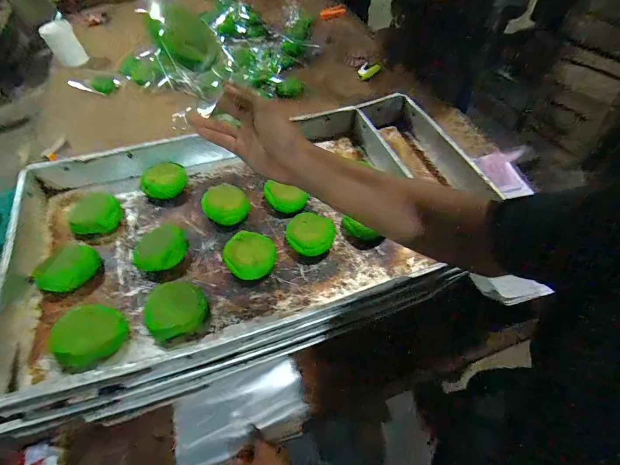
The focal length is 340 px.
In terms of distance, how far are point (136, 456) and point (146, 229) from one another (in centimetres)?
35.6

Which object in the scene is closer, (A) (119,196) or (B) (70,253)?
(B) (70,253)

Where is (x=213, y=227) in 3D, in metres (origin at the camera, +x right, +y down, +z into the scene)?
(-0.162, -0.008, 0.574)

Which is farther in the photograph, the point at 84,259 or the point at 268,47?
the point at 268,47

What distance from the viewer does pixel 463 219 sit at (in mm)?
373

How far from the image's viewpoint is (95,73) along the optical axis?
126.9 centimetres

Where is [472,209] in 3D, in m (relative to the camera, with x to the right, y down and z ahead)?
(0.174, -0.025, 0.368)

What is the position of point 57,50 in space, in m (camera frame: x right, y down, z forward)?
(-0.934, -0.672, 1.270)

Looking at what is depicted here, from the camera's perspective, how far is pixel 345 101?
108.9 cm

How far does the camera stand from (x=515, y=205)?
0.36m

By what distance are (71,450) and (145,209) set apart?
1.285 ft

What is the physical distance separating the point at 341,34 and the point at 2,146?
6.798 ft

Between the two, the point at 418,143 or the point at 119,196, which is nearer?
the point at 119,196

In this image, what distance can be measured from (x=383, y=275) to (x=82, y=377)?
15.73 inches

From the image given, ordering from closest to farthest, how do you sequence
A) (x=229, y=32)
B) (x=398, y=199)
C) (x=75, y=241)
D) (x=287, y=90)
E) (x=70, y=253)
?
(x=398, y=199) → (x=70, y=253) → (x=75, y=241) → (x=287, y=90) → (x=229, y=32)

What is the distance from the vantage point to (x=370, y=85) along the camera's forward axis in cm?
107.6

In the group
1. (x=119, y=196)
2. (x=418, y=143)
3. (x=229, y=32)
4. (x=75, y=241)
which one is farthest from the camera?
(x=229, y=32)

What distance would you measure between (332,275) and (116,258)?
13.24 inches

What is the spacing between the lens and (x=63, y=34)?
4.110ft

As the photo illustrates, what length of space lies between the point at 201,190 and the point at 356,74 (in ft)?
2.27

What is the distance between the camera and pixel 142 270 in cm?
52.4

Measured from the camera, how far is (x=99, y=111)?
3.477 feet

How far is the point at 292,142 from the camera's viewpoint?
0.36 metres
